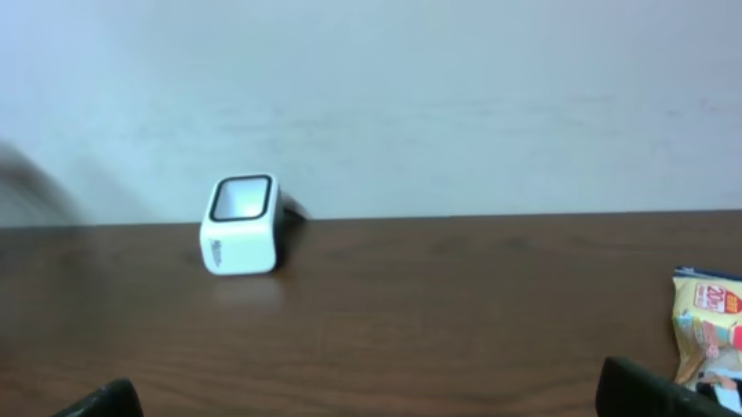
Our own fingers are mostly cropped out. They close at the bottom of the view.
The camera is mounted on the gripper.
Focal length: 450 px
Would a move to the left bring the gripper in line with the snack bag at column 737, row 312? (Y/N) N
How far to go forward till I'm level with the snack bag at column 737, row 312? 24.1 cm
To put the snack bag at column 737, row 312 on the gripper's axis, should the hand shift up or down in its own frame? down
